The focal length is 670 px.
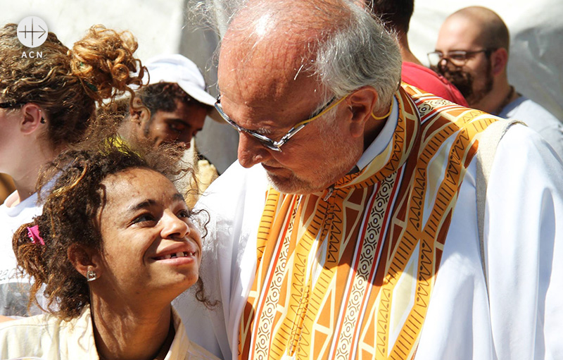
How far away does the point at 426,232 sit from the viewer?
219 centimetres

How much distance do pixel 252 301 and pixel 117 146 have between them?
31.2 inches

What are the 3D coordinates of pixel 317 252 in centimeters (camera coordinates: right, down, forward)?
(13, 26, 238)

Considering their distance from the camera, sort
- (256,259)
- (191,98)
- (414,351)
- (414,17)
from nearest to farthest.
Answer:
(414,351)
(256,259)
(191,98)
(414,17)

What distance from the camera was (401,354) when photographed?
210cm

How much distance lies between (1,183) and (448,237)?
3264mm

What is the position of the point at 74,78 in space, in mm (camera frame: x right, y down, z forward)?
(-878, -429, 2828)

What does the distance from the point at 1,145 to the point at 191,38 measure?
7.18 ft

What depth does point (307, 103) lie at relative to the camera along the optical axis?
2158 millimetres

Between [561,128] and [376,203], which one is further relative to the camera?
[561,128]

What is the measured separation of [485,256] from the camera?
6.97ft

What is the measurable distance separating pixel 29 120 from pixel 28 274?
67cm

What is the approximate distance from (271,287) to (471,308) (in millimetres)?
713

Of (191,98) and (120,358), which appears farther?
(191,98)

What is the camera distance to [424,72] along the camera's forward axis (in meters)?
3.39

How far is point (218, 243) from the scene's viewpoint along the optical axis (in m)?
2.61

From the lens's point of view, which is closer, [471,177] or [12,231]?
[471,177]

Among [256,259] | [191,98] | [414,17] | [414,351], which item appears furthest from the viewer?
[414,17]

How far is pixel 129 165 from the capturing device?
250 centimetres

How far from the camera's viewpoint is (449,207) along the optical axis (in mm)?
2172

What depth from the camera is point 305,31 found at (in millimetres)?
2121

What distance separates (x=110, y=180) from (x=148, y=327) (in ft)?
1.80

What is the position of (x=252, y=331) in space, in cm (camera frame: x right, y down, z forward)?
(-10, 55, 242)
